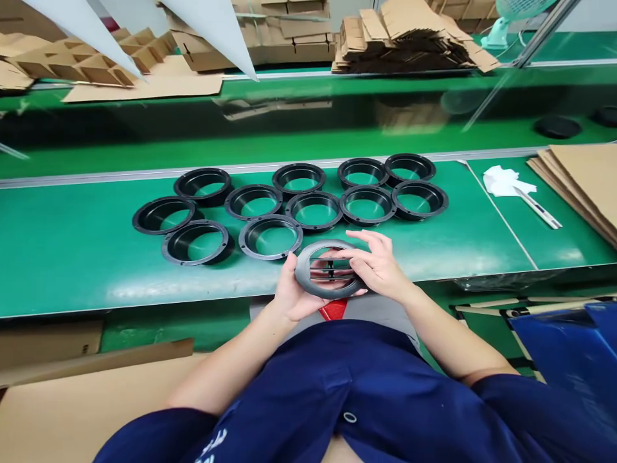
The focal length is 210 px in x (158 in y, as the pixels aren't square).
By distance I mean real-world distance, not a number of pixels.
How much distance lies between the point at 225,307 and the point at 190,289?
2.792 ft

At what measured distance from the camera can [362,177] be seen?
0.51 m

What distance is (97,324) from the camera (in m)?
1.26

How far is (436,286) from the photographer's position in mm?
1049

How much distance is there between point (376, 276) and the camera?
28.7 cm

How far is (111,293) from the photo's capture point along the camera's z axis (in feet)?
1.50

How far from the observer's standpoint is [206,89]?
0.80 meters

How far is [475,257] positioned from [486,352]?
0.730 feet

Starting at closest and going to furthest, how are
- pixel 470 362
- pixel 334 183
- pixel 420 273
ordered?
pixel 470 362 < pixel 420 273 < pixel 334 183

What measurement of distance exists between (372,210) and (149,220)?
49.1 centimetres

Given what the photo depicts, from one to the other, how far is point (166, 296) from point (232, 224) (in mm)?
218

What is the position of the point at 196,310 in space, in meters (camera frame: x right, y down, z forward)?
(-0.584, 0.558, 1.183)

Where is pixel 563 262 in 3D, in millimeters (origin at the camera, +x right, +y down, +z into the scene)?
(564, 92, 388)

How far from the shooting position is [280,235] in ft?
1.53

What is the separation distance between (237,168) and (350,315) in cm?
61.3

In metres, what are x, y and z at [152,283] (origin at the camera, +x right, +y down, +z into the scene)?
(-0.310, 0.138, 0.459)

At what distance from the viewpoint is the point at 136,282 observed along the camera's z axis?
0.47m

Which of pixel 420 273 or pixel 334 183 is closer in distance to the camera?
pixel 420 273

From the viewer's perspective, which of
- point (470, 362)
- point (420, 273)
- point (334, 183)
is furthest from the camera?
point (334, 183)

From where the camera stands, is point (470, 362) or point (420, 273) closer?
point (470, 362)

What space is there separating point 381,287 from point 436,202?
0.30m

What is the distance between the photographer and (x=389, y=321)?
50.8 centimetres
